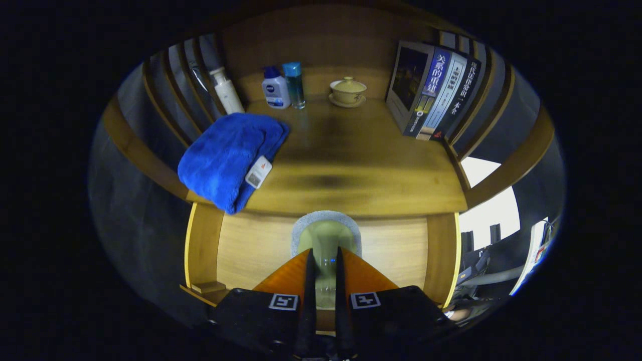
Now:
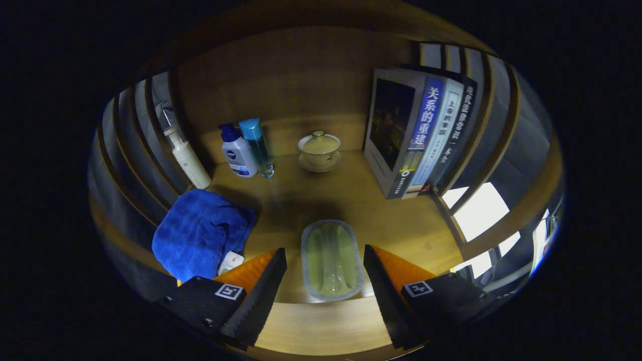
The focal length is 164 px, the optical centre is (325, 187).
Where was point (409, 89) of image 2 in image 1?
[423, 54]
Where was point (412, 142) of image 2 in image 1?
[425, 88]
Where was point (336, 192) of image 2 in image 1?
[359, 125]
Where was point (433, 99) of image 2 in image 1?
[441, 62]
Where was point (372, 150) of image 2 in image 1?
[393, 97]
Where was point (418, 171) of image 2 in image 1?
[430, 114]
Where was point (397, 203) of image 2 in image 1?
[412, 140]
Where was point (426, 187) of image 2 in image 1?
[437, 133]
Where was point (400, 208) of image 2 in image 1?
[414, 145]
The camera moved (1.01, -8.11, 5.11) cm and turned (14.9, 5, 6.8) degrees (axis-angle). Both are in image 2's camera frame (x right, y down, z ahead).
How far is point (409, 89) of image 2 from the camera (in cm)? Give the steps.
Same point in image 1: (423, 54)
Lens distortion: too large to triangulate
Depth ≈ 15.8 cm
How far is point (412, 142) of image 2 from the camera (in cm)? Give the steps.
Same point in image 1: (425, 88)
Lens distortion: too large to triangulate
Depth ≈ 19.3 cm
